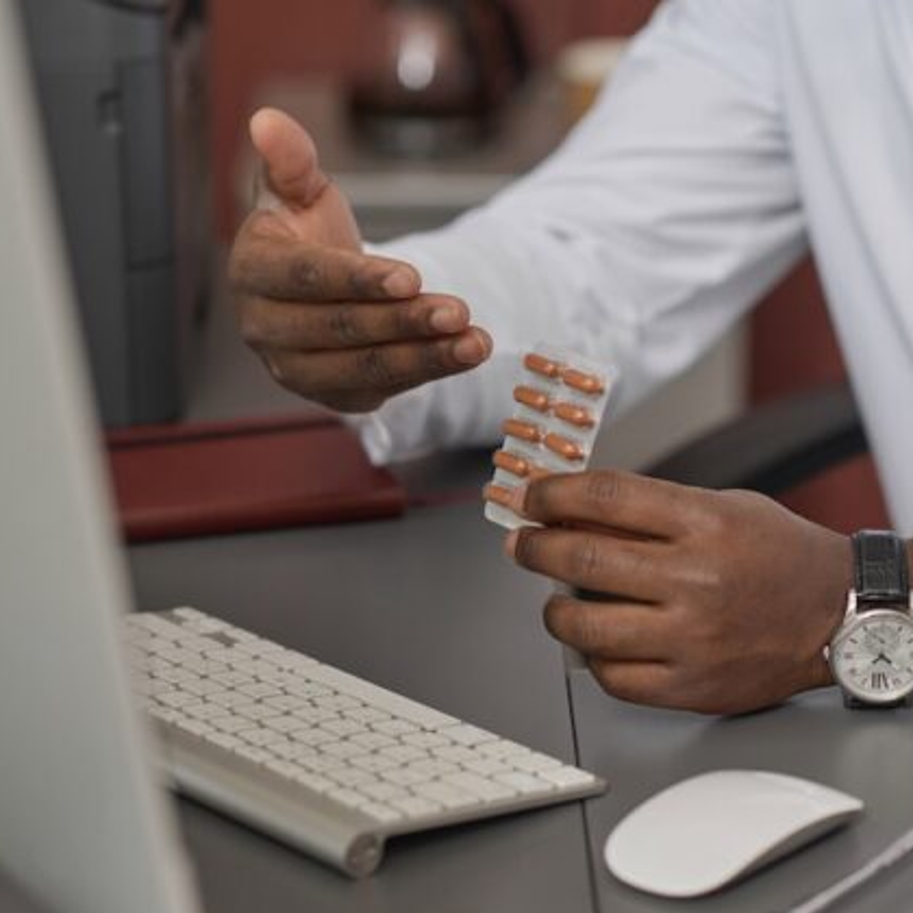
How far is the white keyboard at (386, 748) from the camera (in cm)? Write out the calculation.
Opposite edges: (129, 615), (579, 800)
True span ≈ 22.5 cm
Apparent span = √((579 - 129)² + (800 - 615)²) = 487 px
Focal length ≈ 1920 px
Distance = focal length · true span / apparent span = 1920 · 22.5 / 487 = 88.7 cm
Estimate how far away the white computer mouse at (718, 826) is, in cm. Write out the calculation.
Opposite edges: (604, 862), (863, 803)
True span ≈ 11.4 cm
Apparent span = √((863 - 604)² + (862 - 803)²) = 266 px
Distance = focal length · true span / apparent span = 1920 · 11.4 / 266 = 82.3 cm
